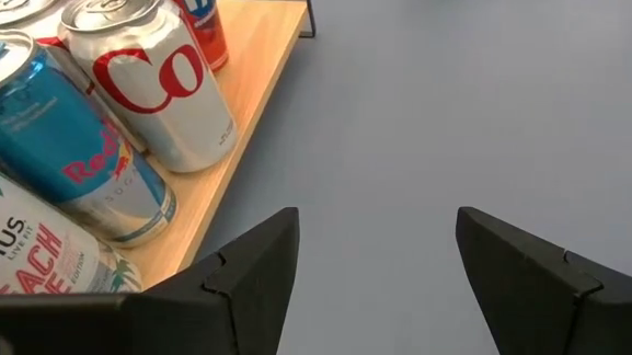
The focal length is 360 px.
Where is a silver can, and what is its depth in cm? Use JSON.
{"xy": [156, 76], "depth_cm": 20.1}
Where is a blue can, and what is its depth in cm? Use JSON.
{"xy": [67, 140], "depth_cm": 16.6}
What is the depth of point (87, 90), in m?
0.208
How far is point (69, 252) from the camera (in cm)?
16.2
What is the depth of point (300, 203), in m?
0.299
